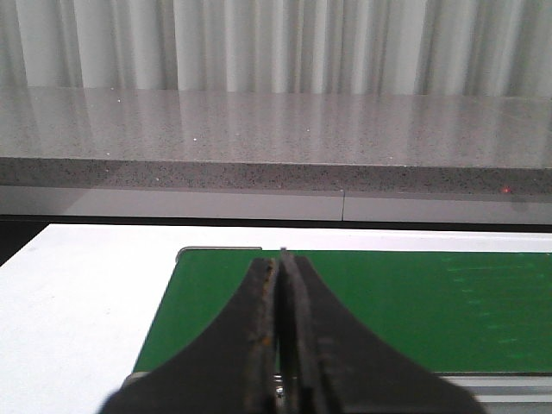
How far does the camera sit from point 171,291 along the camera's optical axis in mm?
342

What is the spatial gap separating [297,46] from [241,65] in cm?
13.8

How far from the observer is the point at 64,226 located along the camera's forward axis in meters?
0.591

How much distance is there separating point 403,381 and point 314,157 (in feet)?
1.740

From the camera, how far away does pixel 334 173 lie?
0.566 meters

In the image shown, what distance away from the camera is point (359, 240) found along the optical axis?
566mm

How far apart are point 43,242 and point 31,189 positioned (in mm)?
90

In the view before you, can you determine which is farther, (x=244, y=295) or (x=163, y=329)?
(x=163, y=329)

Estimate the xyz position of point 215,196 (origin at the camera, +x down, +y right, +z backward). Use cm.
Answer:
(1.2, -8.6, -59.0)

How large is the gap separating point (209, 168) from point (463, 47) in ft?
2.396

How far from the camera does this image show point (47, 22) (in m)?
0.986

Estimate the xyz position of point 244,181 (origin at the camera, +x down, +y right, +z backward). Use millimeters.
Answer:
(-9, -44, -575)

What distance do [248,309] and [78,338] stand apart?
1.174 feet

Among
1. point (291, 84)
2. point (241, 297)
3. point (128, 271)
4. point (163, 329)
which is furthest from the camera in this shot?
point (291, 84)

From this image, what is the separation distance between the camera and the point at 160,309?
1.057 ft

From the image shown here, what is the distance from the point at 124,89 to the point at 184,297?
847 millimetres

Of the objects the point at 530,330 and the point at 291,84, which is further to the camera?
the point at 291,84

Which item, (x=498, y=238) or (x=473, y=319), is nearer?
(x=473, y=319)

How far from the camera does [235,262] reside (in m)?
0.381

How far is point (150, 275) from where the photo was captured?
478 millimetres

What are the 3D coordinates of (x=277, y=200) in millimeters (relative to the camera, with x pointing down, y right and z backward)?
(18, 1, -591)

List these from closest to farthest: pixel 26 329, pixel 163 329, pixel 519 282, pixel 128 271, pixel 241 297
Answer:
pixel 241 297 < pixel 163 329 < pixel 519 282 < pixel 26 329 < pixel 128 271

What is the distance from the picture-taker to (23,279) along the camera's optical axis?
18.42 inches
